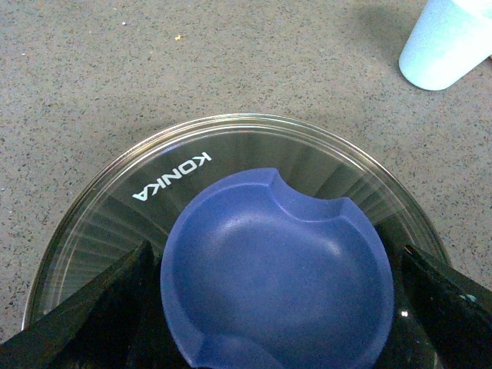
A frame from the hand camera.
[request] left or right to line up w/ the cup at [450, 40]? Answer in JSON.
[reply] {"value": "right"}
[request] If the end effector travels 100 millimeters straight along where it's pointed, does it stop short of the cup at [450, 40]? Answer in JSON.
[reply] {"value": true}
